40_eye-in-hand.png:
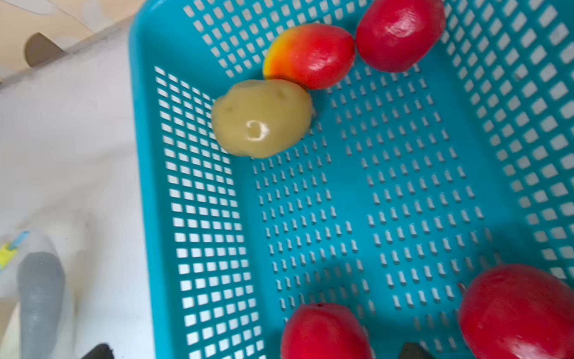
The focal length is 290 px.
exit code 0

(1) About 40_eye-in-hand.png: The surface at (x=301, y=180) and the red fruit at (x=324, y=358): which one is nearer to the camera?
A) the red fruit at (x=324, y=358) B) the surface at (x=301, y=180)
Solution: A
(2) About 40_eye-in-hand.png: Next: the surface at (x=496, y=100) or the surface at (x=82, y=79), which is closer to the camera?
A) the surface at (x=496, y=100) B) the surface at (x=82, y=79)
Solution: A
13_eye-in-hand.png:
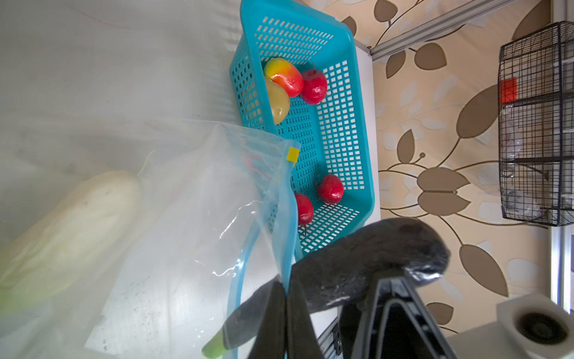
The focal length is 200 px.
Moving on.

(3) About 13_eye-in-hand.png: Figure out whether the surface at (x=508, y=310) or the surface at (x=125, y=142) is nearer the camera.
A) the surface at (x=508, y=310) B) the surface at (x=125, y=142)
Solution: A
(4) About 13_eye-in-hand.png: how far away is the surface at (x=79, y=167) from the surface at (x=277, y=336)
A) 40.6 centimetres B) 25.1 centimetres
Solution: B
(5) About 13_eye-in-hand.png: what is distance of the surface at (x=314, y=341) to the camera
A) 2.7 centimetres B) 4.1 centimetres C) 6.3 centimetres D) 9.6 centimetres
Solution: C
